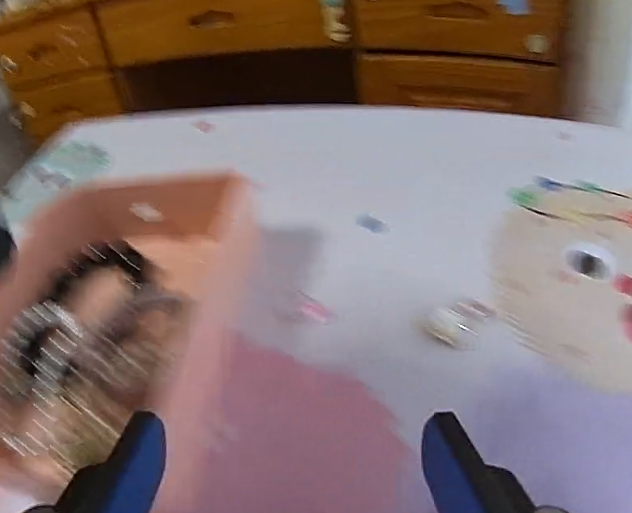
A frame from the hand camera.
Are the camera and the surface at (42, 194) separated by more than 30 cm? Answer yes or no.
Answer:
Yes.
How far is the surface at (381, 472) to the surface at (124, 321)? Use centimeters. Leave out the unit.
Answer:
14.6
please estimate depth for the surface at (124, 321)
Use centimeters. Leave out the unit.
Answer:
23.9
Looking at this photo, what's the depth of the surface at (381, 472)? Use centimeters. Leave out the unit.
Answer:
18.4
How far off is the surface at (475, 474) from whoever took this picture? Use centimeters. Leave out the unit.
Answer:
8.5
